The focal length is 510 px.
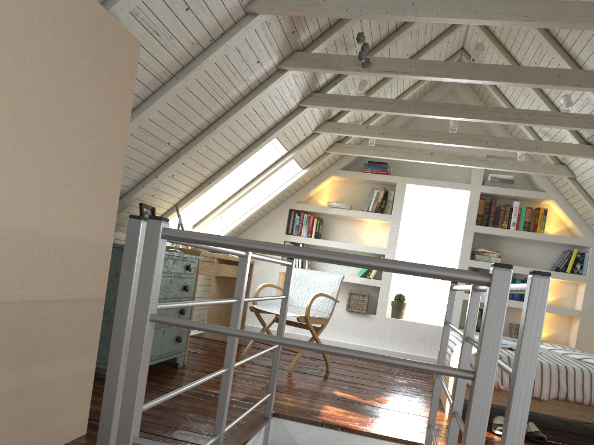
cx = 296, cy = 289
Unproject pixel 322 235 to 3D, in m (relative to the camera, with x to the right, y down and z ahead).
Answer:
(0.27, -0.56, 5.35)

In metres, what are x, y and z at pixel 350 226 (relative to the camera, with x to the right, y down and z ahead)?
(0.56, -0.65, 5.29)

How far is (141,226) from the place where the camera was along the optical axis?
1.07 m

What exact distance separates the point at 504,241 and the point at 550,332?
977 mm

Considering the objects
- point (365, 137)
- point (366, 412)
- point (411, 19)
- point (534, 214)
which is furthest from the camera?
point (534, 214)

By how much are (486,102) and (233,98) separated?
116 inches

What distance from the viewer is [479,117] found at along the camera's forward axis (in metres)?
3.20

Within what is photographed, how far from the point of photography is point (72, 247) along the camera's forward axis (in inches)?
68.9

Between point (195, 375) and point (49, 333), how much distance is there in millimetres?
1662

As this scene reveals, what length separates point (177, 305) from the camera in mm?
1324

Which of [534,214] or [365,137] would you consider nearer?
[365,137]

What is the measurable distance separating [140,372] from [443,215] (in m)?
4.72

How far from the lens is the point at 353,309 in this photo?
506 centimetres

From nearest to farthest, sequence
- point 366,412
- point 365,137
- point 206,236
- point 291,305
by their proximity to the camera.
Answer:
point 206,236, point 366,412, point 365,137, point 291,305

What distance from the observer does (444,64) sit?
266cm

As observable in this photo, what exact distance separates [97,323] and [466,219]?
3844 millimetres

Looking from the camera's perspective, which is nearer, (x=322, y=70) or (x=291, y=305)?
(x=322, y=70)

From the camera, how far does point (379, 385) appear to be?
3.89m

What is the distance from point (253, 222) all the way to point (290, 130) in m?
1.63

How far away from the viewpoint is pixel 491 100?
464cm

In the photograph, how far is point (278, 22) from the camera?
250 centimetres

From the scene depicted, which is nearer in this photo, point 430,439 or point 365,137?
point 430,439

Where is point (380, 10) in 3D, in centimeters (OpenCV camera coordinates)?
(35, -116, 213)
